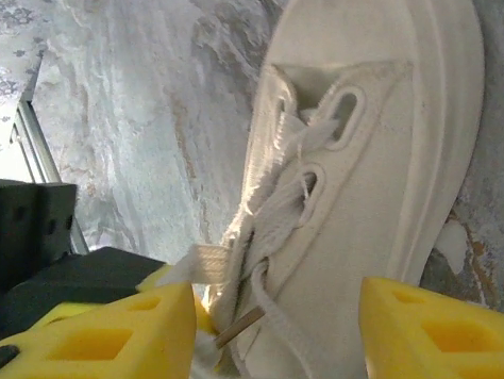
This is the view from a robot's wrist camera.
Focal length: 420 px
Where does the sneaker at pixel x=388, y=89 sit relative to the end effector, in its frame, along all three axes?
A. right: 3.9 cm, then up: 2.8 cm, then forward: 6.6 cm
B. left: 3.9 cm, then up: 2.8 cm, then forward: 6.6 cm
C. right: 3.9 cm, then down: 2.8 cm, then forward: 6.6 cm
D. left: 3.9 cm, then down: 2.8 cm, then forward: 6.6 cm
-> A
